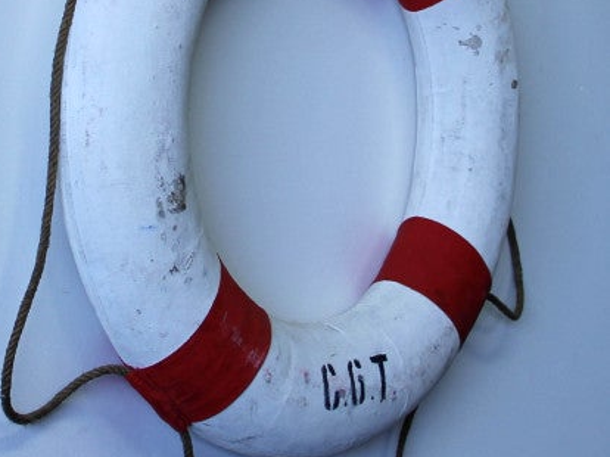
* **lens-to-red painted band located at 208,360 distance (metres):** 2.08
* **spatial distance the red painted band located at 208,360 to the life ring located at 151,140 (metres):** 0.25
